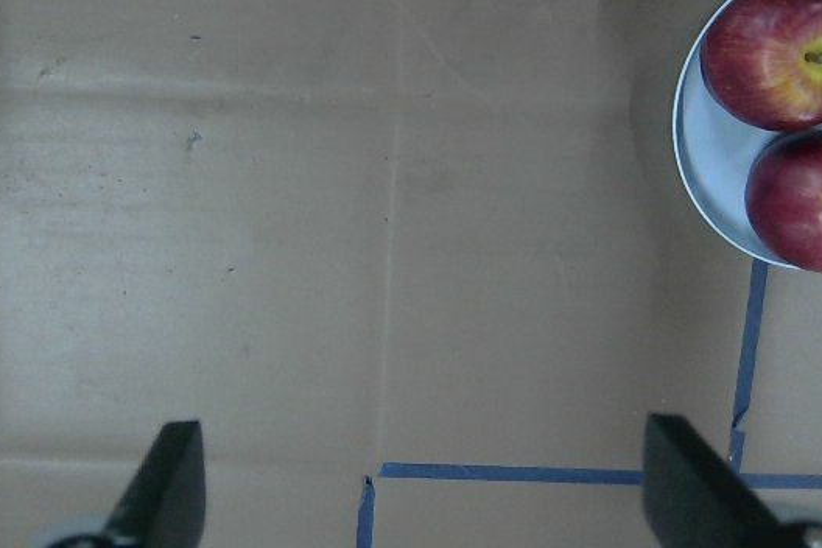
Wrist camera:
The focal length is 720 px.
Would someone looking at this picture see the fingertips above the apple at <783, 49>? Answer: No.
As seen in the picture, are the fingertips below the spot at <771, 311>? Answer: Yes.
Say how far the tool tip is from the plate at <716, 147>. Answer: Estimated at 34.1 cm.
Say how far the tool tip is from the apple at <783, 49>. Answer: Estimated at 30.6 cm.
